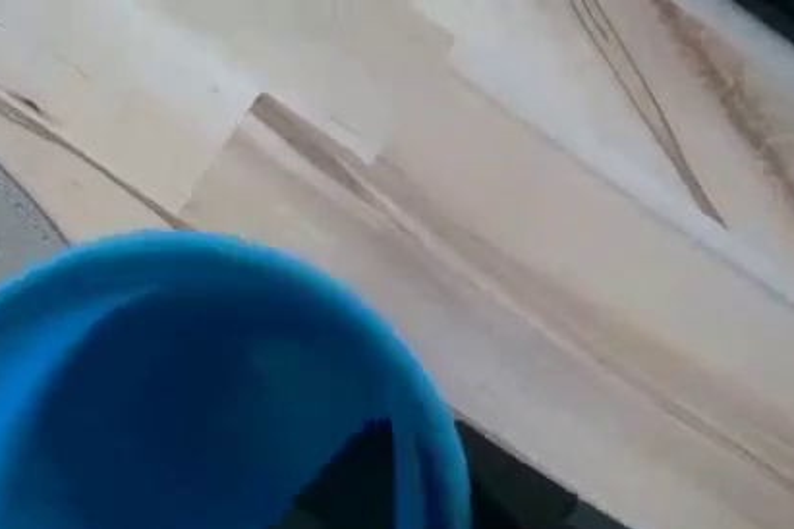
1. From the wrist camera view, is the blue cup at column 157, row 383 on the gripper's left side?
yep
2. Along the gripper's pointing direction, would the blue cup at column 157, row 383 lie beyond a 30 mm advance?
nope
